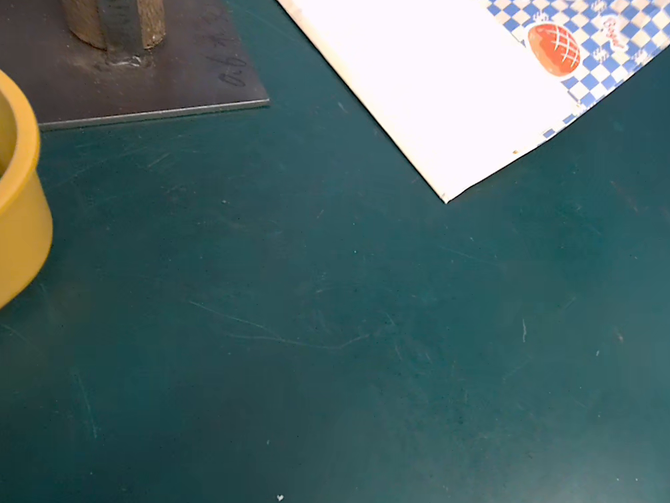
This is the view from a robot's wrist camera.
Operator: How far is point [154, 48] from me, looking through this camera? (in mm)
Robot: Approximately 288 millimeters.
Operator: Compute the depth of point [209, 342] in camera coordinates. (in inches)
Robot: Its depth is about 8.6 inches.
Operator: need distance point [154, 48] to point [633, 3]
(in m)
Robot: My estimate is 0.390 meters.
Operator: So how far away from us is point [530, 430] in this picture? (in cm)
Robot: Close to 22.3 centimeters.
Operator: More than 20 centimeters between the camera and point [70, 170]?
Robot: Yes.
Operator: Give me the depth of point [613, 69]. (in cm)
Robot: The depth is 35.7 centimeters.
